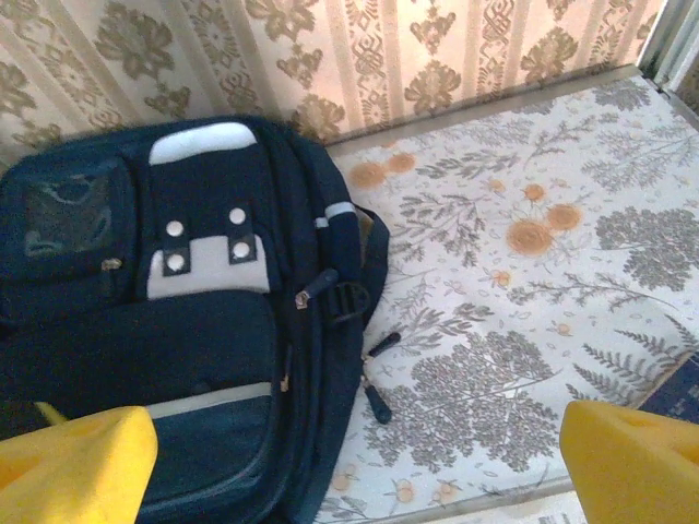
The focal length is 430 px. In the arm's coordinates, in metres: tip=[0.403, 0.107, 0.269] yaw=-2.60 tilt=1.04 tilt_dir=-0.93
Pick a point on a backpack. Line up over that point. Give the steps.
Backpack: at (192, 266)
Spot straight below the gripper: (417, 507)
Offset right in the picture ≈ -0.178 m
Offset up in the picture ≈ 0.187 m
Picture right, in the arm's axes = (cos(yaw), sin(yaw)) = (cos(-2.60), sin(-2.60)) = (-0.857, -0.516)
Picture up, in the arm's axes = (-sin(yaw), cos(yaw)) = (0.516, -0.857)
Move = offset right × picture right + offset up × picture up = -0.178 × (-0.857, -0.516) + 0.187 × (0.516, -0.857) = (0.249, -0.068) m
Target = tip + move = (0.403, 0.107) + (0.249, -0.068) = (0.652, 0.039) m
Length of the move = √(0.249² + (-0.068)²) = 0.258 m
Lined up already (within 0.02 m)? 0.258 ≥ 0.02, so no
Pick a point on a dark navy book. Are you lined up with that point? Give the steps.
Dark navy book: at (675, 399)
Spot straight below the gripper: (417, 507)
Offset right in the picture ≈ 0.190 m
Offset up in the picture ≈ 0.062 m
Picture right, in the arm's axes = (cos(yaw), sin(yaw)) = (cos(-2.60), sin(-2.60)) = (-0.857, -0.516)
Picture up, in the arm's axes = (-sin(yaw), cos(yaw)) = (0.516, -0.857)
Move = offset right × picture right + offset up × picture up = 0.190 × (-0.857, -0.516) + 0.062 × (0.516, -0.857) = (-0.131, -0.151) m
Target = tip + move = (0.403, 0.107) + (-0.131, -0.151) = (0.272, -0.044) m
Length of the move = √((-0.131)² + (-0.151)²) = 0.200 m
Lined up (within 0.02 m)? 0.200 ≥ 0.02, so no
